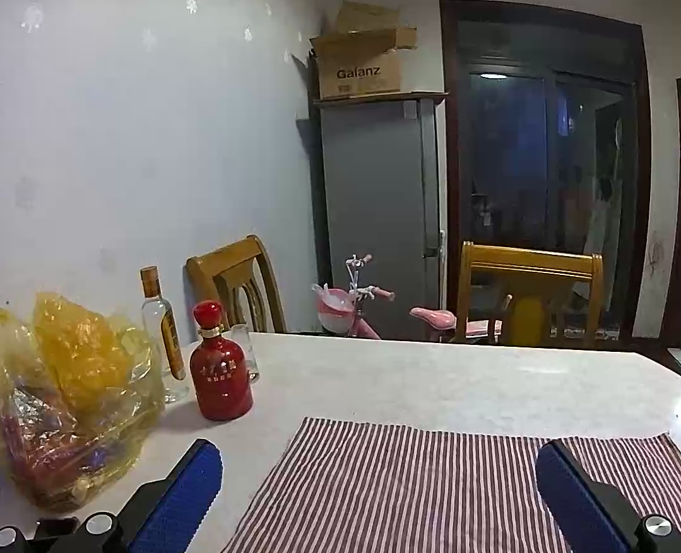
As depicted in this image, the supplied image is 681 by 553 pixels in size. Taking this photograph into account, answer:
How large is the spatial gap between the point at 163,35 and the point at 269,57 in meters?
0.694

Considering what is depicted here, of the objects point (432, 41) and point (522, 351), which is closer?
point (522, 351)

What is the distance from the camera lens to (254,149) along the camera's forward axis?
1.417 metres

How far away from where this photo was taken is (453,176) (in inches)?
97.46

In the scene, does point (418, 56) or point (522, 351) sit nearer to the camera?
point (522, 351)

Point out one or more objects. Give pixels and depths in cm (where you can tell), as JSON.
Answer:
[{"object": "yellow plastic bag", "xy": [57, 398], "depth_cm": 42.3}, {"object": "clear bottle", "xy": [161, 335]}, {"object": "striped cloth", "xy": [461, 543], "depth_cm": 32.6}, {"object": "red bottle", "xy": [219, 366], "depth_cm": 58.3}, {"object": "bare counter", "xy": [474, 379], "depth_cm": 67.1}]

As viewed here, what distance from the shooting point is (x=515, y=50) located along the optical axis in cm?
221.1

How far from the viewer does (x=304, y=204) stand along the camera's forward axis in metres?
1.927

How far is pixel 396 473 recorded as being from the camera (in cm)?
45.1

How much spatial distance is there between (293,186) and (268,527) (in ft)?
5.263

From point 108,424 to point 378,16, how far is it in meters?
2.256

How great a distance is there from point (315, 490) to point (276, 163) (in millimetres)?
1424

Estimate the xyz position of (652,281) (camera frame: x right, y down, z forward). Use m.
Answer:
(2.284, -0.054, 2.202)

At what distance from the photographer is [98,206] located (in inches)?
28.52

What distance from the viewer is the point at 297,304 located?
185.7cm

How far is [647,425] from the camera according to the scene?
45.4cm

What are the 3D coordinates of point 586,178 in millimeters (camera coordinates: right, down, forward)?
(1748, -784, 2360)

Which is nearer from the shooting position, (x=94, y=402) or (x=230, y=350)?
(x=94, y=402)
